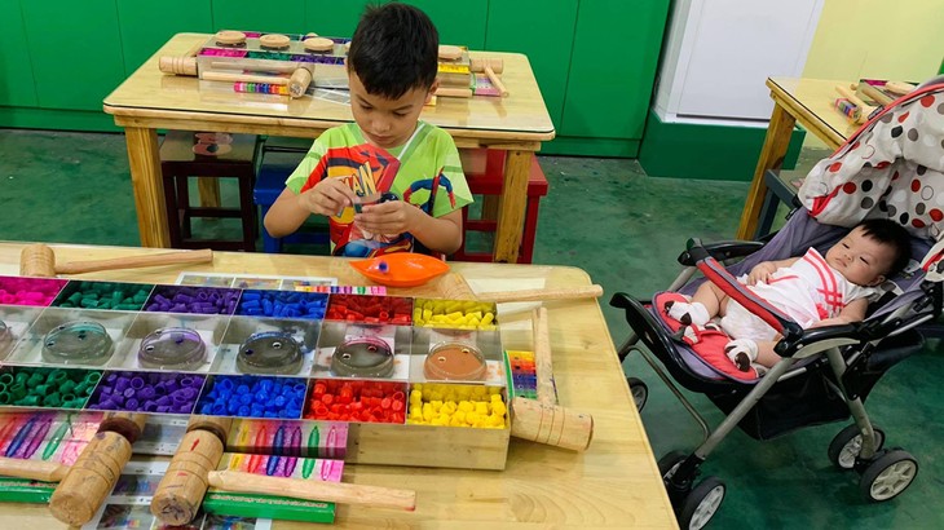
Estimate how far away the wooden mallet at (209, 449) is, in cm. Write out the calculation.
Edge pixels: (150, 512), (416, 494)
Physical size ≈ 34.1 cm
Apparent size = √((416 − 150)² + (512 − 494)²) = 267 px
Focal length ≈ 730 px
Depth = focal length × physical size / apparent size = 730 × 34.1 / 267 = 93.2 cm
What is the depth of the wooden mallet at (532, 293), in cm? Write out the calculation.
Edge pixels: (442, 284), (600, 296)
Physical size ≈ 30.6 cm
Apparent size = √((600 − 442)² + (296 − 284)²) = 158 px
Depth = focal length × physical size / apparent size = 730 × 30.6 / 158 = 141.4 cm
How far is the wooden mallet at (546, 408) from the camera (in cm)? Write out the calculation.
Edge pixels: (544, 307), (512, 436)
Physical size ≈ 19.6 cm
Apparent size = √((544 − 512)² + (436 − 307)²) = 133 px
Depth = focal length × physical size / apparent size = 730 × 19.6 / 133 = 107.6 cm
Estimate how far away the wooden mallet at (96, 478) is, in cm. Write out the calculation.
Edge pixels: (134, 414), (62, 523)
Physical size ≈ 16.6 cm
Apparent size = √((134 − 62)² + (523 − 414)²) = 131 px
Depth = focal length × physical size / apparent size = 730 × 16.6 / 131 = 92.5 cm
